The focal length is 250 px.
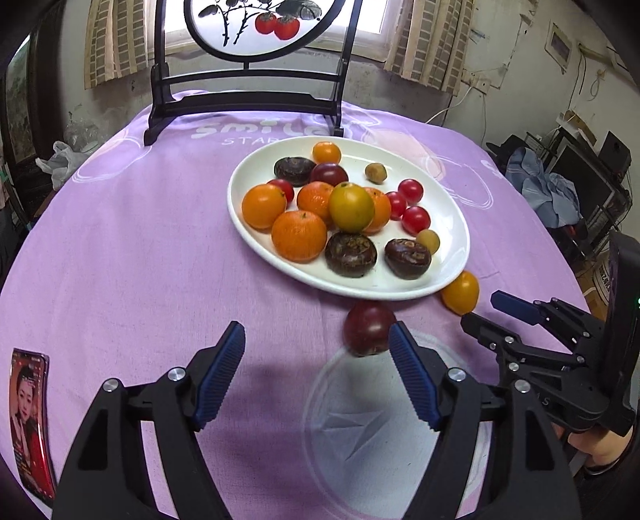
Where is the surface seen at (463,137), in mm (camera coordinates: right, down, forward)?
(405, -347, 526)

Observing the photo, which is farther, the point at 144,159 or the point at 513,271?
the point at 144,159

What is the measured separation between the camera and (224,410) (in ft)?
0.430

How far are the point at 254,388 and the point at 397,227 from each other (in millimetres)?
210

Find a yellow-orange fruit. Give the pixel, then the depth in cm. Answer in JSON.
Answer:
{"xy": [461, 292], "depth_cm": 18.7}

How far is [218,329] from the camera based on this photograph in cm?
16.5

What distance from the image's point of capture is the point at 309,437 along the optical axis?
12.9 cm

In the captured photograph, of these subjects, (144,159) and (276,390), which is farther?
(144,159)

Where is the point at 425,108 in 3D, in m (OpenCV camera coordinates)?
(0.514, -0.734, 0.914)

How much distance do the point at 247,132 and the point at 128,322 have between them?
32.8cm

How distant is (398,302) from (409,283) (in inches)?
0.76

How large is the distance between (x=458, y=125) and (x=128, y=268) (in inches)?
54.46

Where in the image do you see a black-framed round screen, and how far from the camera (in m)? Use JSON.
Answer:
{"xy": [248, 100], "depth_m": 0.368}

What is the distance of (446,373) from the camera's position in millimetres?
74

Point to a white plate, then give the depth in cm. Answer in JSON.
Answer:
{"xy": [444, 200], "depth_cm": 27.2}

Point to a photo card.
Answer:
[30, 420]

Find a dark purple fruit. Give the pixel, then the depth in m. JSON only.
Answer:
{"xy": [368, 328], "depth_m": 0.152}

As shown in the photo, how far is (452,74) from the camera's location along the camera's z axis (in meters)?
0.646

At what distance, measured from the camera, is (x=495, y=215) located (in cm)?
32.2

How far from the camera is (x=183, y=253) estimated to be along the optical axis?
198mm

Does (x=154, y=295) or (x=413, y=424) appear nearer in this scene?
(x=413, y=424)

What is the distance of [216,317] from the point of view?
0.557 ft
